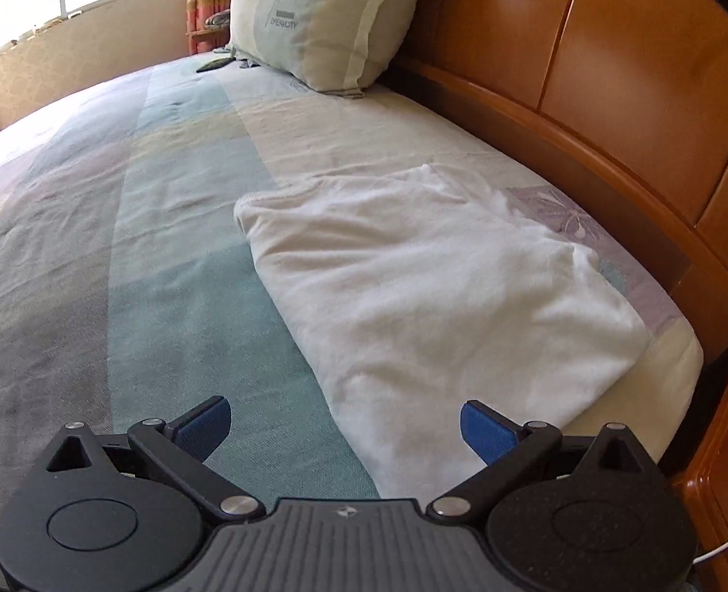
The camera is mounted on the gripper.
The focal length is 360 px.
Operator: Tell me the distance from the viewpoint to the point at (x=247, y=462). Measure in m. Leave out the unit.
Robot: 0.164
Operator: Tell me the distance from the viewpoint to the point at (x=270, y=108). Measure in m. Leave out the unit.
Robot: 0.501
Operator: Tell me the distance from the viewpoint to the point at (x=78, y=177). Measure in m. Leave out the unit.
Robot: 0.364
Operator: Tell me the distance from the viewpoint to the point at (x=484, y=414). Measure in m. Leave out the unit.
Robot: 0.110
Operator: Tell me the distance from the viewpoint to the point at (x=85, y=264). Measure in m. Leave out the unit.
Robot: 0.253
